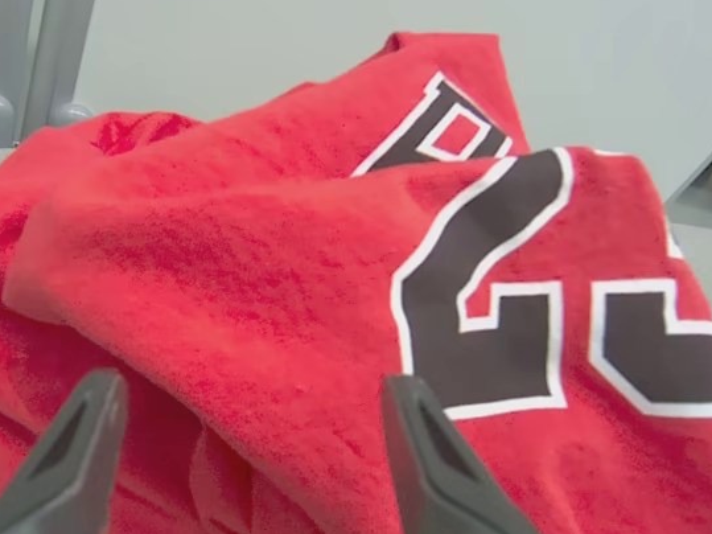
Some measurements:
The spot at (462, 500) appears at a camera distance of 8.1 centimeters.
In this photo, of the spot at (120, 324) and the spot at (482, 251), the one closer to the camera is the spot at (120, 324).
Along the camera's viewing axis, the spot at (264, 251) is 12.6 centimeters out.
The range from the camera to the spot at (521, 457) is 13.4 centimeters.
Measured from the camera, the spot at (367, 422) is 12.4 centimeters away.
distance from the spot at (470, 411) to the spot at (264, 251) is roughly 5.2 centimeters
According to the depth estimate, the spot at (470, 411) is 13.4 centimeters from the camera.
